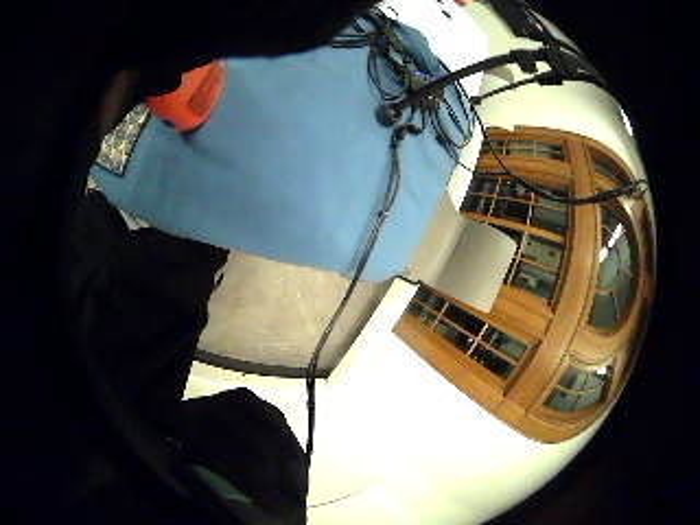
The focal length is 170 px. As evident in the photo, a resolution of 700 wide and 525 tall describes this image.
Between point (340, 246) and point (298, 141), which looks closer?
point (298, 141)

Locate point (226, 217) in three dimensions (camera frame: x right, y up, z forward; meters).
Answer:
(-0.138, 0.037, 0.150)

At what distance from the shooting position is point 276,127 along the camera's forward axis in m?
0.148

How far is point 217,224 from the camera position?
0.480 ft

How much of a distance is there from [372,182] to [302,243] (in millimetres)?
129

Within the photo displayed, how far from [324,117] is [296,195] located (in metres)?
0.106

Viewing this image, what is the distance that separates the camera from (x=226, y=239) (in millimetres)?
155

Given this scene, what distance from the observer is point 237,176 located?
0.144 metres

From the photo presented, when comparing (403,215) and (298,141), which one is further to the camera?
(403,215)

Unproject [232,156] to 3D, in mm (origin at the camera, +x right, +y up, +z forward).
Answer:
(-128, 100, 135)

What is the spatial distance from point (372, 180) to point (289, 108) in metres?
0.144

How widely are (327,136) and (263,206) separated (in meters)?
0.113

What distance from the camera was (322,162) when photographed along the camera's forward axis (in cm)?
18.7

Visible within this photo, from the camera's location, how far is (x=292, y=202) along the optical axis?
0.599ft

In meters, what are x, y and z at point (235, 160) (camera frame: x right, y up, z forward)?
(-0.126, 0.095, 0.137)

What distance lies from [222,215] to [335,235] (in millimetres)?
140

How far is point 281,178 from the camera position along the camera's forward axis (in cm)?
16.9

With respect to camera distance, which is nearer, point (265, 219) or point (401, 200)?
point (265, 219)

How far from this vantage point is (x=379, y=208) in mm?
249

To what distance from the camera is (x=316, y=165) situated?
0.603 feet

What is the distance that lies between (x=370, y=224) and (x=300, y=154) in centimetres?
13.5
